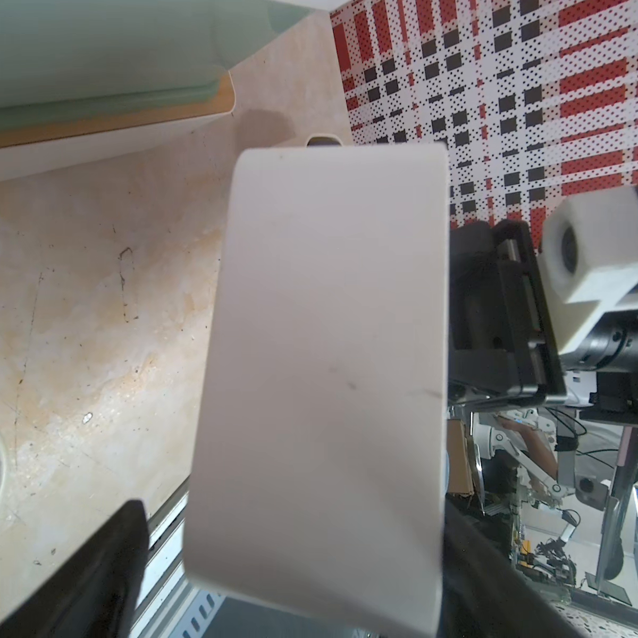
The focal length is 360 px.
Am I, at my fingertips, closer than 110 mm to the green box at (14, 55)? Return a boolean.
False

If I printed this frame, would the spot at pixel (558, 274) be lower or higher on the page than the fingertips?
Higher

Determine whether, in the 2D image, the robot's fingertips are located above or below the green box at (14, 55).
Below

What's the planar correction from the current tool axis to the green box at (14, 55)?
Left: 85 mm, then up: 106 mm

